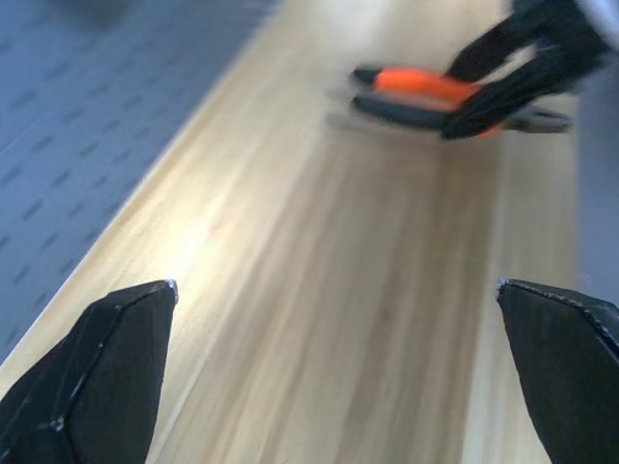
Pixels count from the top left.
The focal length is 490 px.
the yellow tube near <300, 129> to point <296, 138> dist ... Yellow tube not visible
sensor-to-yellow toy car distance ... No yellow toy car in view
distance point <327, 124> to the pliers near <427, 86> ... 78 mm
